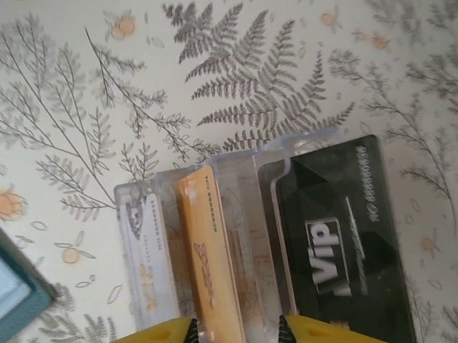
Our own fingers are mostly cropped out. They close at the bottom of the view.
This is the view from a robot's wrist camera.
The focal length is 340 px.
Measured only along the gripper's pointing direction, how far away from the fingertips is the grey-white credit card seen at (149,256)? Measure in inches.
About 3.2 inches.
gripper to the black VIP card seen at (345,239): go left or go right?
That's right.
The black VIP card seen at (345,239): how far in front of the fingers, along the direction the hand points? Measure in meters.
0.042 meters from the fingertips.
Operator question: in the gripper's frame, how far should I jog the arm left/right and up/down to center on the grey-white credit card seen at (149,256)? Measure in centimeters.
Shift 4.5 centimeters to the left and 2.9 centimeters down.
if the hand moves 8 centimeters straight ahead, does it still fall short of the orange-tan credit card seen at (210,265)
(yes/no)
no
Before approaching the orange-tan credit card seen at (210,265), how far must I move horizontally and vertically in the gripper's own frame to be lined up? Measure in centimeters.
To line the gripper up with the orange-tan credit card seen at (210,265) in its own frame, it should move 1.2 centimeters to the left and 2.1 centimeters down.
